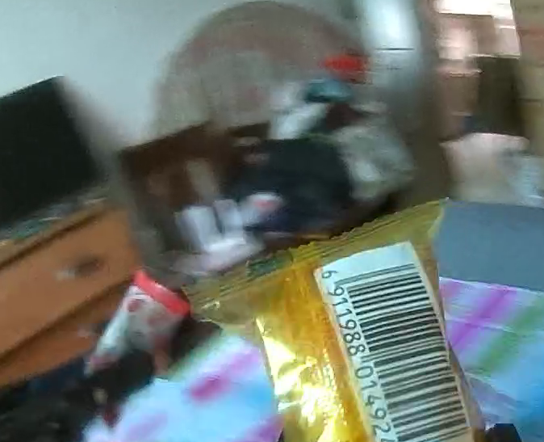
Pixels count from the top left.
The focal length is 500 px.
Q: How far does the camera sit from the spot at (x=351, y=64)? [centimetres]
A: 234.5 centimetres or so.
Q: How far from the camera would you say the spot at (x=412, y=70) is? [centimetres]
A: It's roughly 252.3 centimetres from the lens.
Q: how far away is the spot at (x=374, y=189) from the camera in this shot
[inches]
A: It's about 84.4 inches away.
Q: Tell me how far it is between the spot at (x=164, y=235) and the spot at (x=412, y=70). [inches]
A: It's about 61.8 inches.
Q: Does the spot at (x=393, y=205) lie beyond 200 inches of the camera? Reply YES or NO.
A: NO.
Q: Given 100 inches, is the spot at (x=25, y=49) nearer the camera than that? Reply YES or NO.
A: YES.
